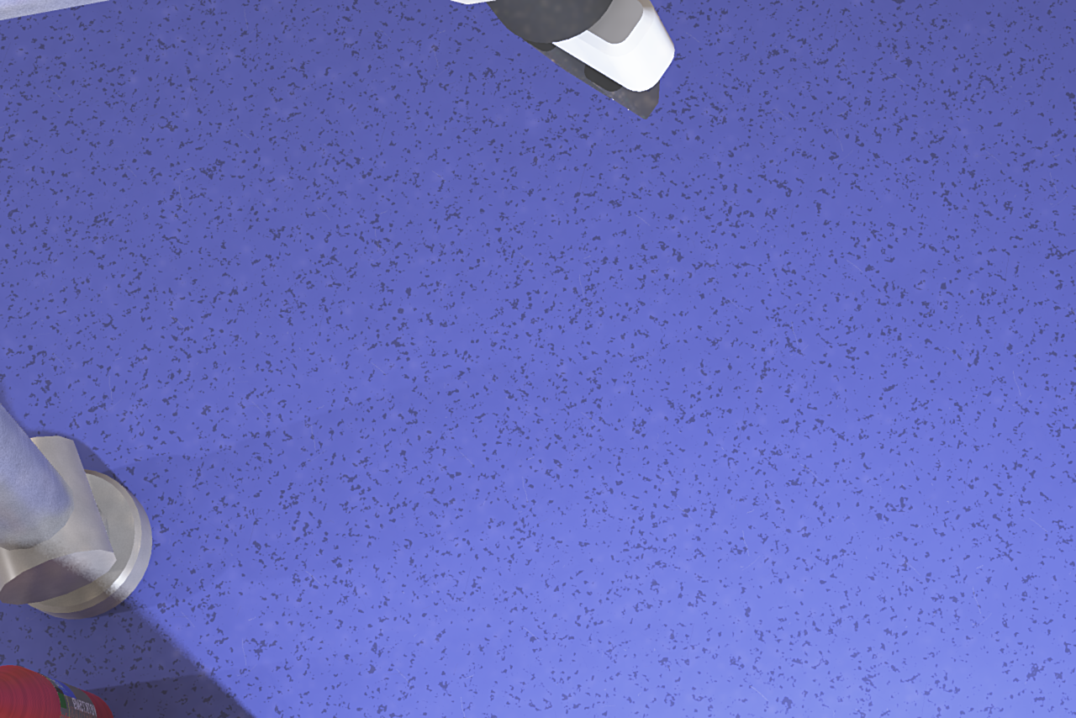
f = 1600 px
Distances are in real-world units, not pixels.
**how far apart pixel (1073, 296) and pixel (561, 50)
Answer in a sentence.**
That's roughly 56.9 centimeters.

**Pixel (876, 688): how much farther than pixel (561, 50)? Tell me briefly.**
Roughly 29.0 centimeters.

**is pixel (1073, 296) closer than 200 centimeters to the camera**
yes

**What's the camera's distance to pixel (92, 713)? Answer in a sentence.**
Its depth is about 115.9 centimeters.

**Tell me how far into the scene pixel (78, 477) sits, measured from the camera. Tell me briefly.**
About 115.8 centimeters from the camera.

**What's the depth to pixel (659, 556)? Tell me briefly.**
About 121.6 centimeters.

